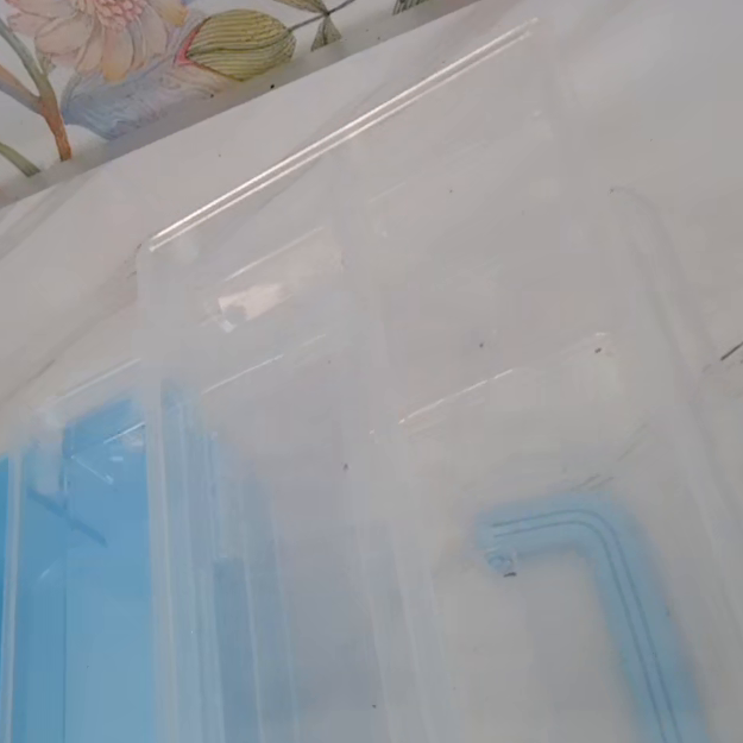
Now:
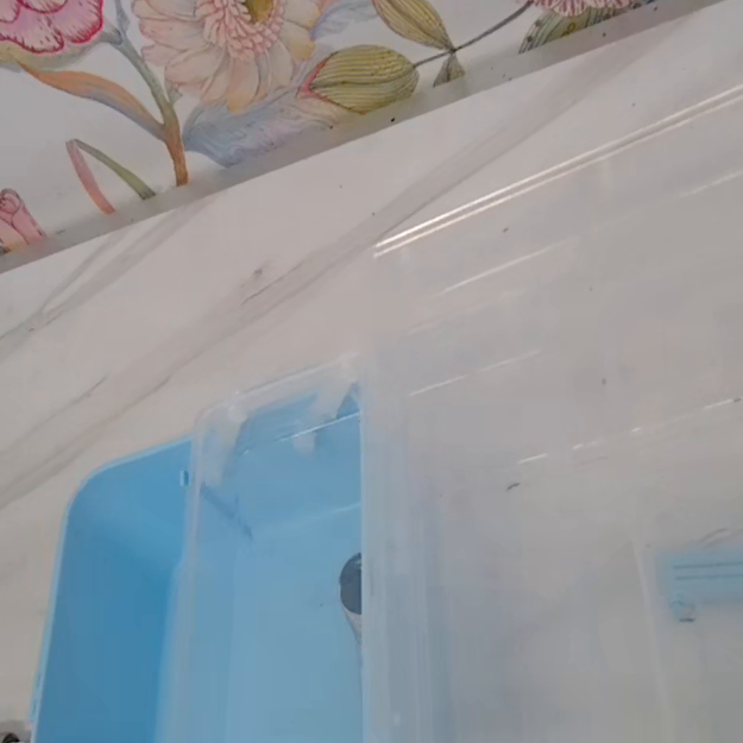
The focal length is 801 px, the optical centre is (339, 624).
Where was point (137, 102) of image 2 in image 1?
[9, 75]
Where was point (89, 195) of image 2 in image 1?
out of view
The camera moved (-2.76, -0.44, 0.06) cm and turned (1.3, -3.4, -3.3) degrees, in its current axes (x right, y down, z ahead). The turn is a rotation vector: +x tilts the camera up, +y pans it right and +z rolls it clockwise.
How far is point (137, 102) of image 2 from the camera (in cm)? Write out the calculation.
Match in image 1: (9, 75)
Lens distortion: small, but non-square pixels can throw off triangulation
Depth by eye ≈ 52.5 cm
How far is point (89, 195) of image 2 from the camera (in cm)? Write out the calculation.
Match in image 1: out of view, so can't triangulate
Depth by eye ≈ 60.2 cm
